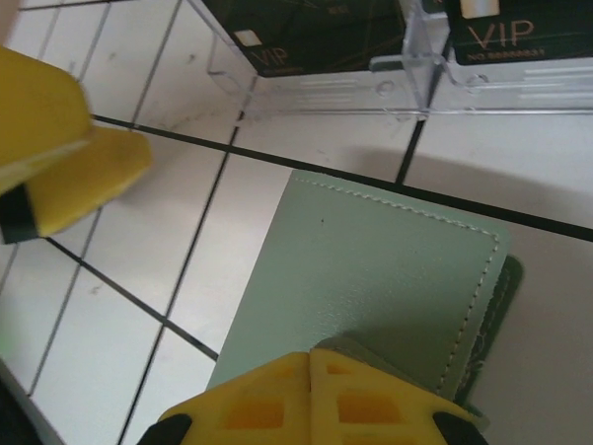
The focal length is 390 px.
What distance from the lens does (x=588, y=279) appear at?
0.12m

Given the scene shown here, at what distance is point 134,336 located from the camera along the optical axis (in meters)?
0.22

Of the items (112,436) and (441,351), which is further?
(112,436)

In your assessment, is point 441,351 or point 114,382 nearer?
point 441,351

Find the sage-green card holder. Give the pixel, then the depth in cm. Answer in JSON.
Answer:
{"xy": [370, 265], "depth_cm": 10.2}

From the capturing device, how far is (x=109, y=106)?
0.29 meters

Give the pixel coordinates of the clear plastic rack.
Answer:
[419,87]

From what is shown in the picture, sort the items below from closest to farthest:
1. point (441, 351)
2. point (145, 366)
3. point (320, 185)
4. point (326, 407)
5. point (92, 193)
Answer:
point (326, 407), point (441, 351), point (320, 185), point (92, 193), point (145, 366)

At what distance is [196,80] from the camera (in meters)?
0.24

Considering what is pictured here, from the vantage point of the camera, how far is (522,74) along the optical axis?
0.14 m

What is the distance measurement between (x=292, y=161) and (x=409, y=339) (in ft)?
0.38

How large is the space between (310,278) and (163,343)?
0.13 m

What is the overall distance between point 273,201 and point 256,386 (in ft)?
0.41

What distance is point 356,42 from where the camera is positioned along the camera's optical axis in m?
0.16

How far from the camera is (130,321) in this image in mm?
226

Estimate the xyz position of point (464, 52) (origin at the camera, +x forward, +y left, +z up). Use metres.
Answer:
(0.144, -0.063, 0.063)

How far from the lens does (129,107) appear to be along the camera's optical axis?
27.8 cm

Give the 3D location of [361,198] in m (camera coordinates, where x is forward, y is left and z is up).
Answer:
(0.108, -0.018, 0.007)

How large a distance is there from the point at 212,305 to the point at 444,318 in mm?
131
